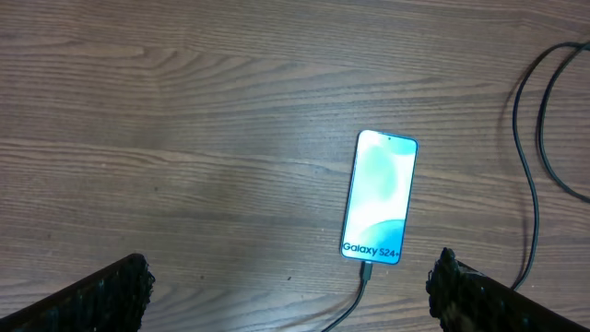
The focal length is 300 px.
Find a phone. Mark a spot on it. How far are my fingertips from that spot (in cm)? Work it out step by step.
Where the fingertips would meet: pixel (292, 272), depth ≈ 9.5 cm
Phone: pixel (371, 243), depth ≈ 36.6 cm
Forward = object depth − fingertip depth = 36.6 − 9.5 = 27.1 cm
Right of the fingertips ≈ 9.4 cm
Down from the fingertips ≈ 6.1 cm
Total distance = √(forward² + right² + down²) = √(27.1² + 9.4² + 6.1²) = 29.3 cm
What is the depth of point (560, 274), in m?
0.39
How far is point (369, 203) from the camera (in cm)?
36.8
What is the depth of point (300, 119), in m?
0.37
